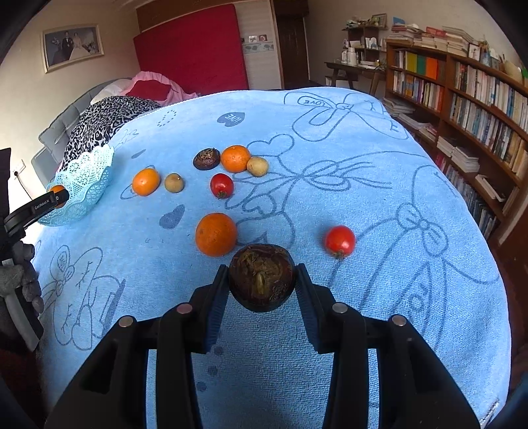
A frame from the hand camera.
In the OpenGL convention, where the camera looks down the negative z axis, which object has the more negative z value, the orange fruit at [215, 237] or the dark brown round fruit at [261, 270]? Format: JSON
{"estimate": "the orange fruit"}

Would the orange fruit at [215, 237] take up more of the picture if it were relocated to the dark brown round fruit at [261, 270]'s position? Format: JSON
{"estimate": "yes"}

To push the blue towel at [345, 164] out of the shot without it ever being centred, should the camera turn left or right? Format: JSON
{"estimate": "left"}

